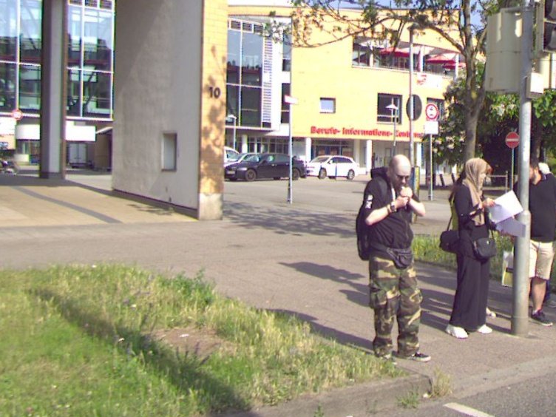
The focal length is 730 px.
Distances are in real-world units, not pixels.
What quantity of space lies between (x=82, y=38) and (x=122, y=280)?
145ft

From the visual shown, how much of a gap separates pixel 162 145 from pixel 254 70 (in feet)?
130

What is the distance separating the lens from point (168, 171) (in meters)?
17.8

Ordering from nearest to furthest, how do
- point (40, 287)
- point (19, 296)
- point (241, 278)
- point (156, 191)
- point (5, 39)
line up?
point (19, 296) → point (40, 287) → point (241, 278) → point (156, 191) → point (5, 39)

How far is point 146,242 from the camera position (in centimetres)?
1235

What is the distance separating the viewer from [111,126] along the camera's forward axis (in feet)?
67.9

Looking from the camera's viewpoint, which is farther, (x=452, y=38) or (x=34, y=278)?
(x=452, y=38)

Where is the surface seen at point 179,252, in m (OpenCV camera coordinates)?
(-1.44, 0.63, 11.41)

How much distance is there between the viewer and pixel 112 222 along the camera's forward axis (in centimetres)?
1522

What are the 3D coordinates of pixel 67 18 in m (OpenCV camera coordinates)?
(-7.04, -6.22, 25.90)

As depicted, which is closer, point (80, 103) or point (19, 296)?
point (19, 296)

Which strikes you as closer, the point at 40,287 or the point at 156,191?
the point at 40,287

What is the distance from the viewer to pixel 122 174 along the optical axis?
20.2 meters

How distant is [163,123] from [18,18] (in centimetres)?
3352

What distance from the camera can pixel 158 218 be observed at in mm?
16105

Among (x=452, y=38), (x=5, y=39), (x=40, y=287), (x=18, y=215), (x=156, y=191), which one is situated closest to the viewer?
(x=40, y=287)

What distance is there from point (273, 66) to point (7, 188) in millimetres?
37621

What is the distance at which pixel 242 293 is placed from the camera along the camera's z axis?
8439 millimetres

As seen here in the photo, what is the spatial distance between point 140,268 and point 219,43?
7960 millimetres

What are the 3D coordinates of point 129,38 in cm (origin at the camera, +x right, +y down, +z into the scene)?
(-380, -427, 1968)

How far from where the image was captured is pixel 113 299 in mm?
7574

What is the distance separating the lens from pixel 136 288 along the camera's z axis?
8.00 meters

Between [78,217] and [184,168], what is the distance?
2.55 meters
